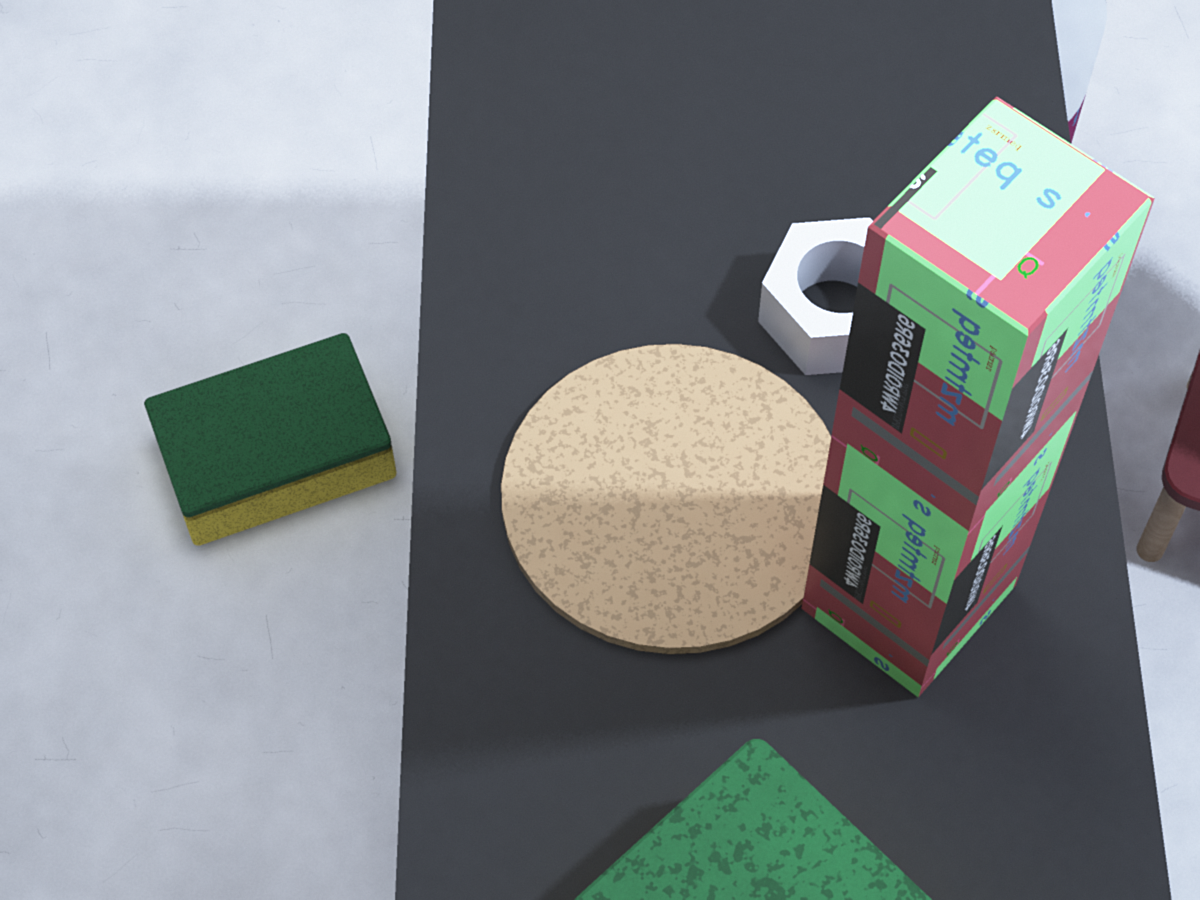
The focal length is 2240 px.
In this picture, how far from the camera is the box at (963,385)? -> 46.2 cm
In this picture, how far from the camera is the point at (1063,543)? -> 61.0 cm
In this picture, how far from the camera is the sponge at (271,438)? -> 90.5 cm
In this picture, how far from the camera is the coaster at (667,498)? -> 61.2 cm
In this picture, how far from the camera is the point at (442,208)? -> 66.5 cm
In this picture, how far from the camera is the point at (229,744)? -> 87.4 cm
